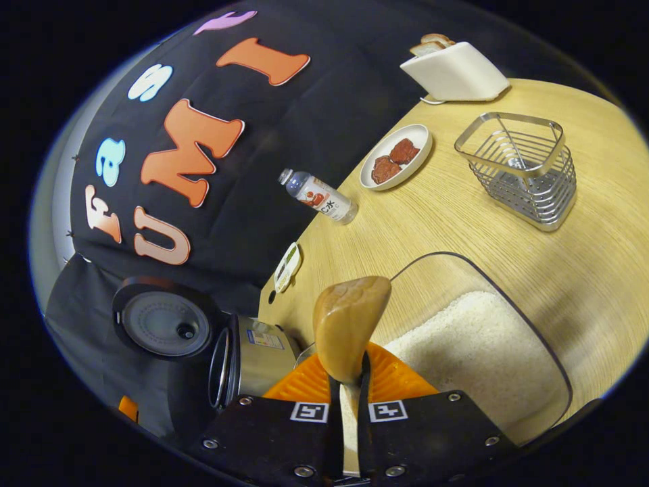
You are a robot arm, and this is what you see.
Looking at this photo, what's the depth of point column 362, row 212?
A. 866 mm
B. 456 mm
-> B.
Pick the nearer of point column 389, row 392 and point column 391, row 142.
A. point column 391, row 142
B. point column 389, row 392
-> B.
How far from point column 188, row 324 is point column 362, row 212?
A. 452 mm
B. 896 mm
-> A.
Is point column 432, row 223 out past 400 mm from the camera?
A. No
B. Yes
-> A.
